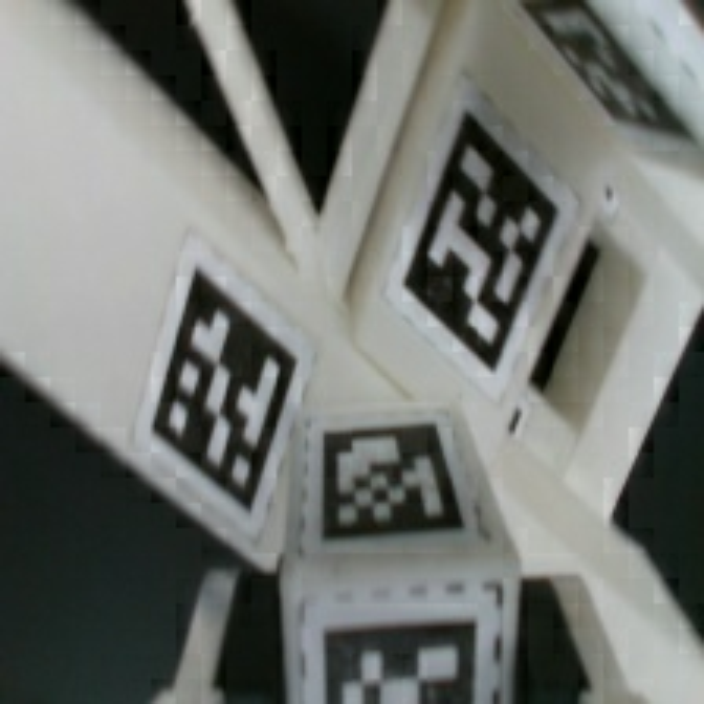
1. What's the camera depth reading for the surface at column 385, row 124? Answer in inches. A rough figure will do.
4 in
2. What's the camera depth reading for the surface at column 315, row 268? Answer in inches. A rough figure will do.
4 in
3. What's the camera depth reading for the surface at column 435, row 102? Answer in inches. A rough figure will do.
3 in
